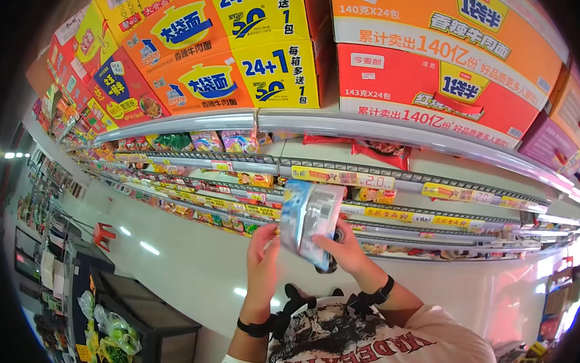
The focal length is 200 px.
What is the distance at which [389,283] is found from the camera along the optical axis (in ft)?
1.158

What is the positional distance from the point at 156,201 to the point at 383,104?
2315mm

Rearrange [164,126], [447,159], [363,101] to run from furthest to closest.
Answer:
[164,126] > [447,159] > [363,101]

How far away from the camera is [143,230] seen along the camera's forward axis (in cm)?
205.2

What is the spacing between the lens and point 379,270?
1.172 ft

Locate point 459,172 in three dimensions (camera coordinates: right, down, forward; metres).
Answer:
(0.464, -0.031, 0.397)

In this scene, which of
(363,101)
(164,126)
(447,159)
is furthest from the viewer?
(164,126)

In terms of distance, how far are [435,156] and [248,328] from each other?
609 mm

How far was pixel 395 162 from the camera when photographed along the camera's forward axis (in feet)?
1.589

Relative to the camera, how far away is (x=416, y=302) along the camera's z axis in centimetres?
31.6

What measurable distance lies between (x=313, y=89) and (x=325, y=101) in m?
0.059

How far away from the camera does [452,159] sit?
0.399 meters

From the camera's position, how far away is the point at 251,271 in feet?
1.112

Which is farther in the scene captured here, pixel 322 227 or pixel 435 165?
pixel 435 165

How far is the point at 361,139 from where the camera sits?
1.665 ft

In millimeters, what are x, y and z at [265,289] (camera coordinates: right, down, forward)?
(-48, 201, 330)

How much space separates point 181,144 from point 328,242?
0.551 meters

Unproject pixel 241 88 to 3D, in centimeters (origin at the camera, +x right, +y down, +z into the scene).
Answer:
(-10.0, -19.1, 36.8)

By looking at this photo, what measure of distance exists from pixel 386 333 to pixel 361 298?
15.8 cm

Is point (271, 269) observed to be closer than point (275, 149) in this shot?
Yes

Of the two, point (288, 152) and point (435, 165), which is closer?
point (435, 165)

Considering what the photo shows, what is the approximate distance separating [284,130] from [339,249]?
38.3cm

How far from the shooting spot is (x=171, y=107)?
465 mm
